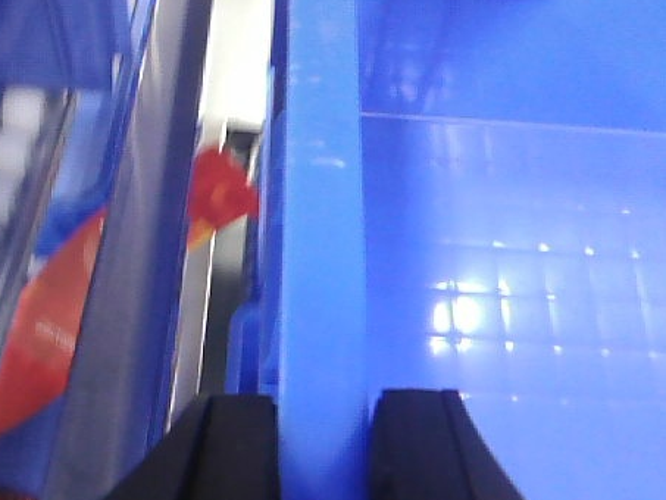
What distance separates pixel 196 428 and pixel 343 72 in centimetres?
9.6

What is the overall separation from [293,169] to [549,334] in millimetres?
182

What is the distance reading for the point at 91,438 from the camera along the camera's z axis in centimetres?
31.6

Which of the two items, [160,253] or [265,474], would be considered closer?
[265,474]

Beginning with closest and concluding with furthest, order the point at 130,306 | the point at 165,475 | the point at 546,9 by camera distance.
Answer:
the point at 165,475
the point at 546,9
the point at 130,306

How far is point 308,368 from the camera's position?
12.1 centimetres

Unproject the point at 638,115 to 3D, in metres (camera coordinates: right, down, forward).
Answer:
(0.137, -0.061, 0.333)

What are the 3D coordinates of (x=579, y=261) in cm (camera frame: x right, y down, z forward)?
(10.5, 0.5, 31.4)

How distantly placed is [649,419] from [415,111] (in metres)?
0.160

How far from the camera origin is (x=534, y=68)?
0.304 metres

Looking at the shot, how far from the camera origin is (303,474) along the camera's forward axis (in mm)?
109

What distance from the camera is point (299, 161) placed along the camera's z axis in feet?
0.497

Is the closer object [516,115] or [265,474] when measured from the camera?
[265,474]

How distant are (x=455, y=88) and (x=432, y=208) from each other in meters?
0.055

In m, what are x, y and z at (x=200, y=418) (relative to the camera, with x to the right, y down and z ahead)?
(-0.019, 0.024, 0.102)

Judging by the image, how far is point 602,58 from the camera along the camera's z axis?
29.9 cm

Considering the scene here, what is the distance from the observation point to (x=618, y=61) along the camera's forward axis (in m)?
0.301

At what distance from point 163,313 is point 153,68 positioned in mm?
171

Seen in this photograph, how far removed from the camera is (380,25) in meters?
0.307

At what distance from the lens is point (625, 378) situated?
0.293m

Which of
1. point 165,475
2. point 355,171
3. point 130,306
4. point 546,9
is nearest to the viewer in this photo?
point 165,475

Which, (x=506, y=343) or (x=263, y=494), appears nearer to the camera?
(x=263, y=494)
